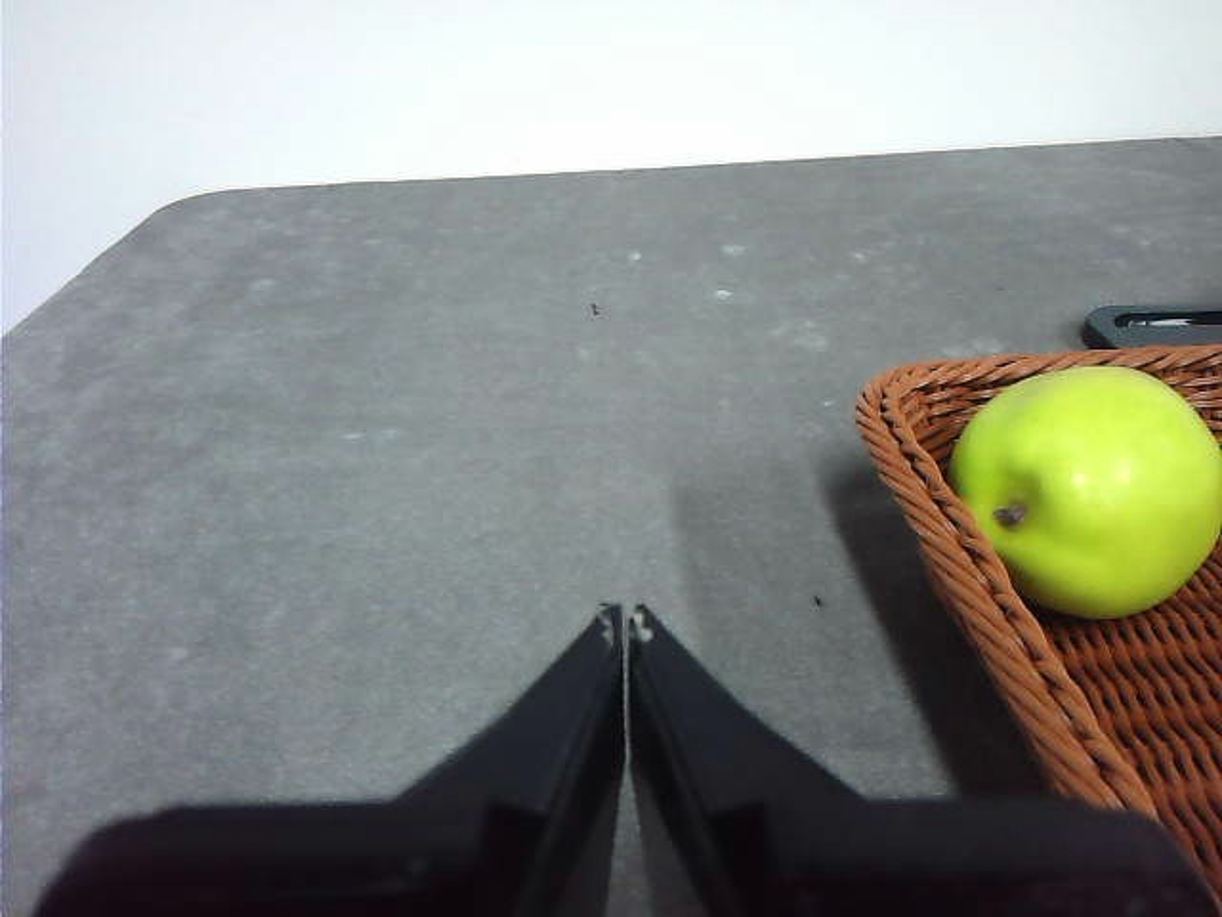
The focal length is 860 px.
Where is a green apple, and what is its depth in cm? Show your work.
Location: (1089, 469)
Edge pixels: (1031, 379), (1168, 595)
Size in the image = √((1168 - 1031)² + (595 - 379)²) = 256 px
Physical size ≈ 7.0 cm
Distance from the camera = focal length × physical size / size in the image = 860 × 7.0 / 256 = 23.5 cm
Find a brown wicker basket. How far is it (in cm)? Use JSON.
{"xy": [1114, 702], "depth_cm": 24.0}
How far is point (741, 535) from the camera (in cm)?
32.7
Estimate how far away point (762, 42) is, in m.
0.687
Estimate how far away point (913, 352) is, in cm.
44.4
